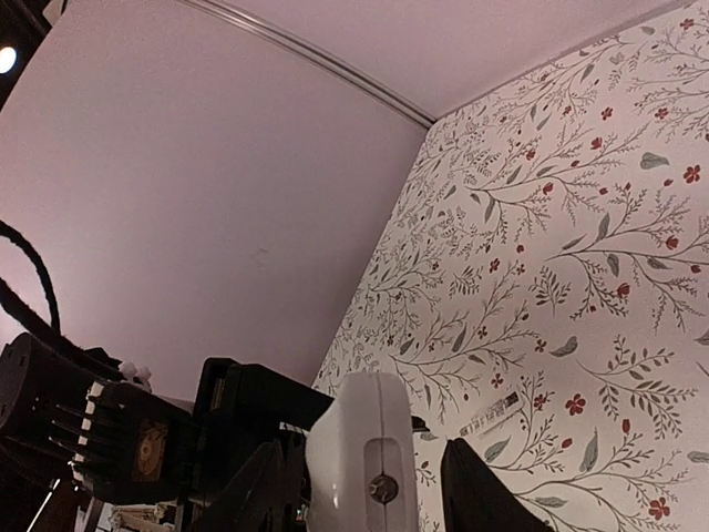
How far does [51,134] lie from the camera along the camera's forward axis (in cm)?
59.4

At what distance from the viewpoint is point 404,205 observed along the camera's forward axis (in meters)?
0.734

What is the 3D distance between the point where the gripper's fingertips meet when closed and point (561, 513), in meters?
0.213

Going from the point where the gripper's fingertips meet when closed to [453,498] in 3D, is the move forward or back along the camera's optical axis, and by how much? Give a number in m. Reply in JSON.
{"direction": "back", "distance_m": 0.029}

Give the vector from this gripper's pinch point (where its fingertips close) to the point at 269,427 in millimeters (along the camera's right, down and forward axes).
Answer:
(-40, 21, 64)

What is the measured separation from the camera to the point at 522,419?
27.5 cm

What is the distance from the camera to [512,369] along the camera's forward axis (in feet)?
1.025

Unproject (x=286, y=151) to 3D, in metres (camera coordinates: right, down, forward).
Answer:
(-0.148, -0.238, 0.766)

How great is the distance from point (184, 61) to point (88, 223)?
1.312ft

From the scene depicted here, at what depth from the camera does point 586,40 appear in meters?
0.383

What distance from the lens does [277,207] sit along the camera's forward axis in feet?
2.511

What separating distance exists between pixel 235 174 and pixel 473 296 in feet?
1.784

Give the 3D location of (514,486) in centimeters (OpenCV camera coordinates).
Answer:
(12.4, 17.4, 24.6)

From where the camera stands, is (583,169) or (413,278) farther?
(413,278)

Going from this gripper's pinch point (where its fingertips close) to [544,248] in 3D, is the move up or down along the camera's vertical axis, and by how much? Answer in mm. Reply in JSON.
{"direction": "up", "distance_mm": 68}

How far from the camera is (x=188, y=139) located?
0.700 m

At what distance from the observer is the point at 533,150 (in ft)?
1.377

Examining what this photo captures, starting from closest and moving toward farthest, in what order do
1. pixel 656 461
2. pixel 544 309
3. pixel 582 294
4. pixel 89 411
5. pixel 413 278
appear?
1. pixel 89 411
2. pixel 656 461
3. pixel 582 294
4. pixel 544 309
5. pixel 413 278

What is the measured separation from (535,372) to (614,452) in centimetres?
10.6

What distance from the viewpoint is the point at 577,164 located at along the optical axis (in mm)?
337

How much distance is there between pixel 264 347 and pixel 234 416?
64.7cm

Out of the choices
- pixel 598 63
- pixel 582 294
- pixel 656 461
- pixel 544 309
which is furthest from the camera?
pixel 598 63

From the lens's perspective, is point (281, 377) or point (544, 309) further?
point (544, 309)

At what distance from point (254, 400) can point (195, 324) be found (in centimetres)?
64.4

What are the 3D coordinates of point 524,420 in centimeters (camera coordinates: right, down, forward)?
(13.8, 12.8, 27.3)

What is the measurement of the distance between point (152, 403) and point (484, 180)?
496 millimetres

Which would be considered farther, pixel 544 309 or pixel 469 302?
pixel 469 302
